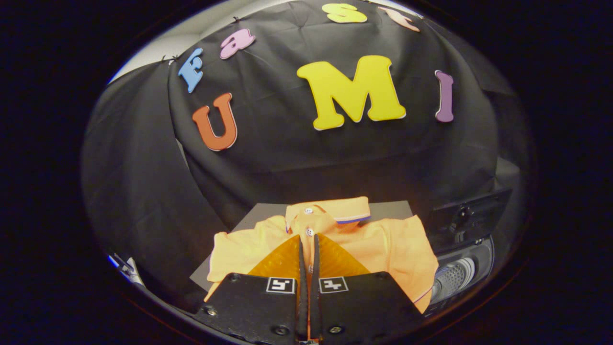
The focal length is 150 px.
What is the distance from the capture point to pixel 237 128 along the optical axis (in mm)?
587

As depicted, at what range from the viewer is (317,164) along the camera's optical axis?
0.61 meters

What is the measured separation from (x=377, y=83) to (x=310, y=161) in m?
0.44

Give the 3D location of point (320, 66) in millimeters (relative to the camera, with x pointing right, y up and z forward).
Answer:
(33, 444, 423)

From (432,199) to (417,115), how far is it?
0.48 meters

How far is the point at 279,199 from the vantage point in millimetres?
722

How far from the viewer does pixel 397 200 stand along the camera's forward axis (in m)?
0.63

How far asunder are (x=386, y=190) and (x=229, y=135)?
754mm

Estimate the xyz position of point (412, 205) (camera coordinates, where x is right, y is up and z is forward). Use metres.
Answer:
(0.510, -0.180, 0.635)

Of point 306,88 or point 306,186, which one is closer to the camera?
point 306,88

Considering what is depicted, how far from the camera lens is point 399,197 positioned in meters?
0.63

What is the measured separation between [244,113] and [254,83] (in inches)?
6.18

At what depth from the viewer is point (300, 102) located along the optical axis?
0.51 meters

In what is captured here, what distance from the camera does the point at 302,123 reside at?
54.6 centimetres

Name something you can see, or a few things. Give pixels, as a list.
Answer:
- washing machine [471, 218]
- orange polo shirt [383, 245]
- grey mat [390, 210]
- ribbed drum [452, 278]

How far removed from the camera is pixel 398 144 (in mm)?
520

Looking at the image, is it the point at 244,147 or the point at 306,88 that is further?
the point at 244,147

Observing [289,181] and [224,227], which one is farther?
[224,227]
